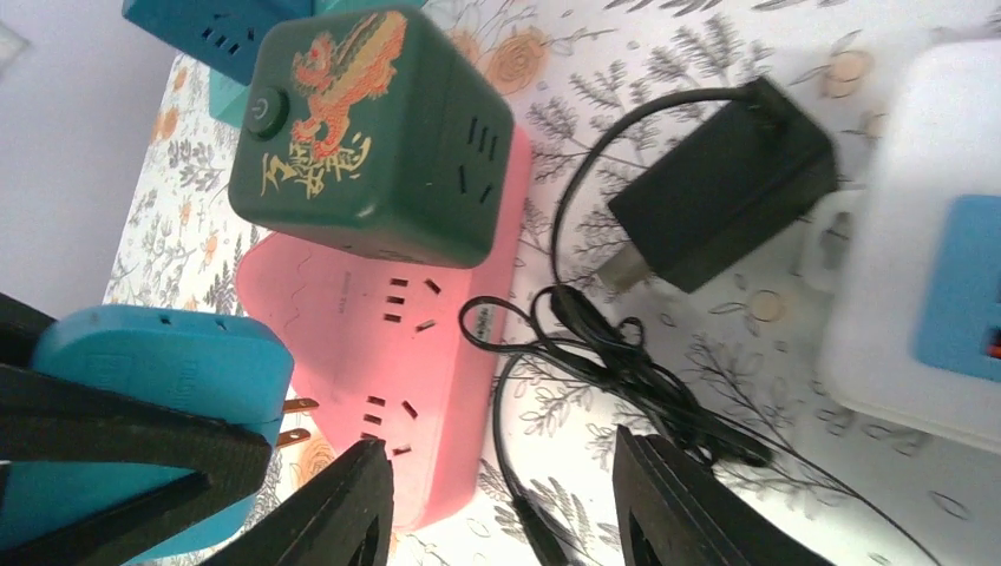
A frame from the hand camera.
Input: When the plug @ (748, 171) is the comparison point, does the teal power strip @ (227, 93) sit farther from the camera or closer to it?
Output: Farther.
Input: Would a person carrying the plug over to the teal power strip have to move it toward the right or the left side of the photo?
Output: Left.
